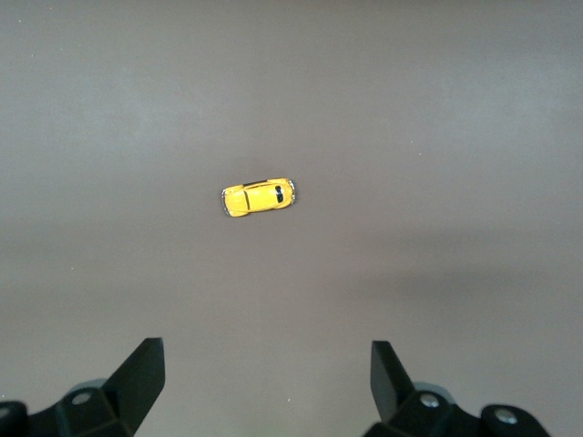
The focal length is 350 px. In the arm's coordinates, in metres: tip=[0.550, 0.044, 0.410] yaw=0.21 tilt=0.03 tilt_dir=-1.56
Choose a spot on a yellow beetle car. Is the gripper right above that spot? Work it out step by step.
Yellow beetle car: pixel (258, 196)
Going straight down, the gripper lands at: (286, 219)
Gap right in the image ≈ -0.041 m
Gap up in the image ≈ 0.042 m
Image right, in the arm's axes = (cos(yaw), sin(yaw)) = (cos(0.21), sin(0.21)) = (0.978, 0.208)
Image up, in the arm's axes = (-sin(yaw), cos(yaw)) = (-0.208, 0.978)
Move = gap right × image right + gap up × image up = -0.041 × (0.978, 0.208) + 0.042 × (-0.208, 0.978) = (-0.049, 0.033) m
New position = tip + move = (0.550, 0.044) + (-0.049, 0.033) = (0.501, 0.077) m
Length of the move = √((-0.049)² + 0.033²) = 0.059 m
Lined up (within 0.02 m)? 0.059 ≥ 0.02, so no
